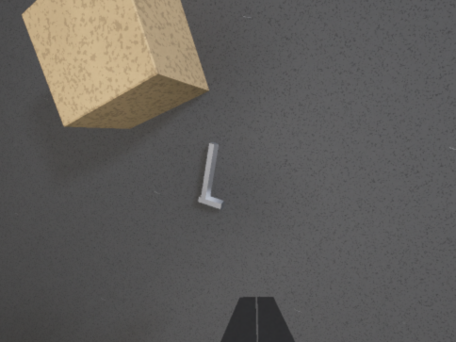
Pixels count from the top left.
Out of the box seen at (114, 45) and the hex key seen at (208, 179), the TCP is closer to the hex key.
